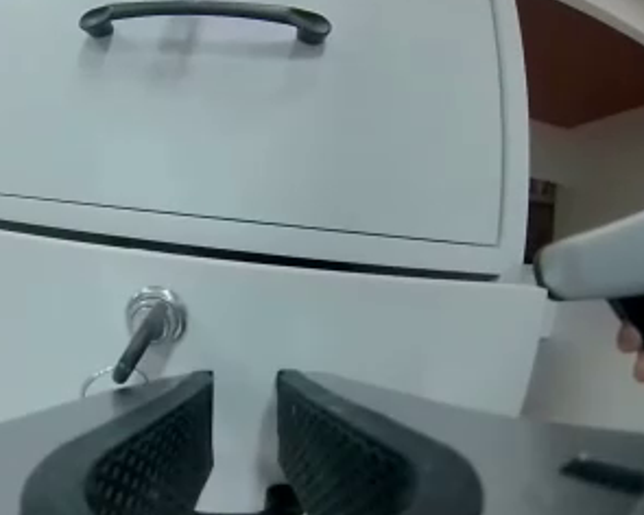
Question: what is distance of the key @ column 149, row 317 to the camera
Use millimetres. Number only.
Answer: 100

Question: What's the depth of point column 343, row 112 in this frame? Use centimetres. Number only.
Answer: 13.5

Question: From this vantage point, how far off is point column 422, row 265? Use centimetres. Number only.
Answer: 14.9

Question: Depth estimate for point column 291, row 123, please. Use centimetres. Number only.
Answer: 13.2

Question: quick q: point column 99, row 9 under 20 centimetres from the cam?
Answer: yes

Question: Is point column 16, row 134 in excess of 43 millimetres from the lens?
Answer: yes

